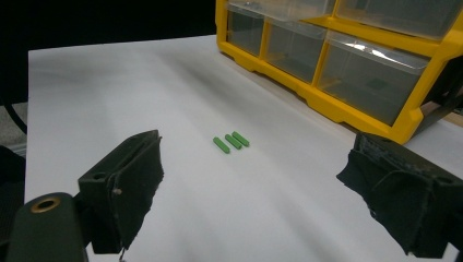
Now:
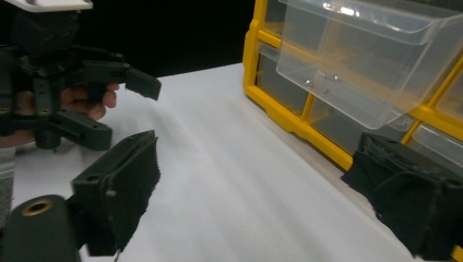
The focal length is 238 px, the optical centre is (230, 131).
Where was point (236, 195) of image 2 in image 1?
[201, 101]
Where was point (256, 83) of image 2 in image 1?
[227, 40]
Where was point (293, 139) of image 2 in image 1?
[254, 75]
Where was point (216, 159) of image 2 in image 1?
[189, 83]
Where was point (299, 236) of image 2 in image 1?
[246, 120]
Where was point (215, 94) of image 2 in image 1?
[194, 50]
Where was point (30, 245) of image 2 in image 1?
on the gripper
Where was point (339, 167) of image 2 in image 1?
[287, 90]
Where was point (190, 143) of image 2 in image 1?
[169, 75]
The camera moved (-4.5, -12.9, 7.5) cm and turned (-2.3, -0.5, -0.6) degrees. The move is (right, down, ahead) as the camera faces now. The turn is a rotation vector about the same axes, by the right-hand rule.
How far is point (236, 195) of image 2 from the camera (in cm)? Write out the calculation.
In image 1: (201, 101)
Lens distortion: small
Without the rotation = (201, 101) rotated by (2.3, 0.5, 0.6) degrees = (203, 91)
Disparity in y = 91 - 195 = -104 px
Pixels from centre = 91 - 131 = -40 px
Depth = (focal length · move down - pixels from centre · move ahead) / disparity = (238 · (-12.9) - (-40) · 7.5) / (-104) = (-3070.2 - (-300)) / (-104) = -2770.2 / (-104) = 26.6 cm
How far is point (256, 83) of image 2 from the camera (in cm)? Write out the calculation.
In image 1: (227, 40)
Lens distortion: small
Without the rotation = (227, 40) rotated by (2.3, 0.5, 0.6) degrees = (230, 29)
Disparity in y = 29 - 83 = -54 px
Pixels from centre = 29 - 131 = -102 px
Depth = (focal length · move down - pixels from centre · move ahead) / disparity = (238 · (-12.9) - (-102) · 7.5) / (-54) = (-3070.2 - (-765)) / (-54) = -2305.2 / (-54) = 42.7 cm
